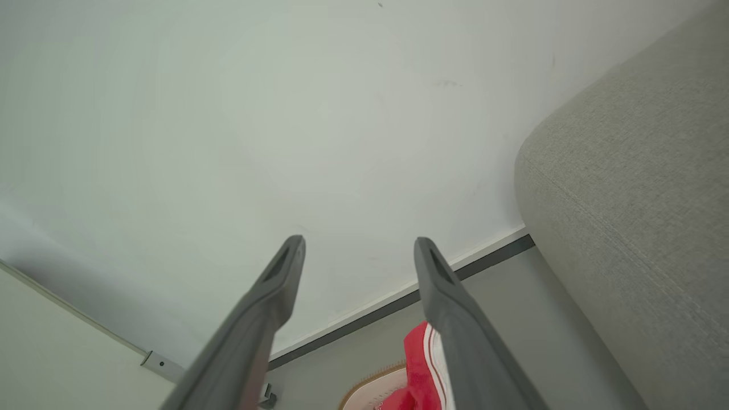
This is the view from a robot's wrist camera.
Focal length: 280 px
<question>distance from the clothing at (418,364) to the seat at (631,216), in centimeters? Digits only.</question>
<answer>36.1</answer>
<question>distance from the surface at (176,183) to the surface at (379,301), in centimeters? Digits only.</question>
<answer>59.3</answer>
<question>distance from the surface at (238,337) to the surface at (322,206), in centimeters? Digits only.</question>
<answer>58.0</answer>
